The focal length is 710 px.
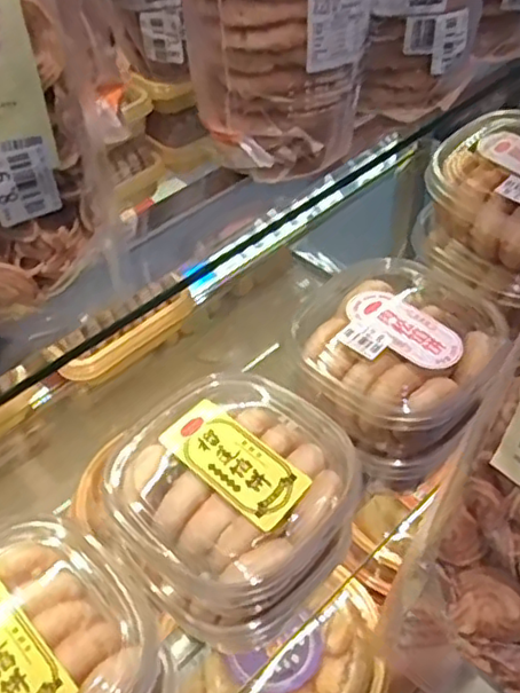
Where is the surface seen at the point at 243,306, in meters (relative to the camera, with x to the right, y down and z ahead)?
(-0.032, -0.079, 1.408)

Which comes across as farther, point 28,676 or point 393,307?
point 393,307

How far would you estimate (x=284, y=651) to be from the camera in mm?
711

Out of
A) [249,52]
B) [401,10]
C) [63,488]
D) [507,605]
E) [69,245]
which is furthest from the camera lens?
[63,488]

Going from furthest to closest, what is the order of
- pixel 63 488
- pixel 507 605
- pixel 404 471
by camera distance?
1. pixel 63 488
2. pixel 404 471
3. pixel 507 605

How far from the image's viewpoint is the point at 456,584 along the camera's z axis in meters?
0.29

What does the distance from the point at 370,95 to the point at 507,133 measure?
224mm

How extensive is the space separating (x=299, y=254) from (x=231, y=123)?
3.385ft

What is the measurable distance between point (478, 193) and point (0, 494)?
0.83m

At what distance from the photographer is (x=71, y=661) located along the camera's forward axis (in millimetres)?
435

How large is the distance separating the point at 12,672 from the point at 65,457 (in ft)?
2.36

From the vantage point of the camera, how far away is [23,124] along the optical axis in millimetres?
314

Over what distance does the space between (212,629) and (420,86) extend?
0.42 m

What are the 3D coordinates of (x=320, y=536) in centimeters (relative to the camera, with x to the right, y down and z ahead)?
(4.2, 13.3, 50.0)

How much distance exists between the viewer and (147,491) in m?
0.51

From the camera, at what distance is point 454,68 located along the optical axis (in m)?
0.52

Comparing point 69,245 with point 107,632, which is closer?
point 69,245

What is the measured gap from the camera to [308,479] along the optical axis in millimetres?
510

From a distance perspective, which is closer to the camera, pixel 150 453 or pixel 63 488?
pixel 150 453

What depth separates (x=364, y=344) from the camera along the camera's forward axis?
59.2 centimetres

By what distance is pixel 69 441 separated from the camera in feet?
3.75

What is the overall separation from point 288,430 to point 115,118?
26.3cm

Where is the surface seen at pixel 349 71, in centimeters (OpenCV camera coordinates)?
(5.7, -17.3, 44.8)
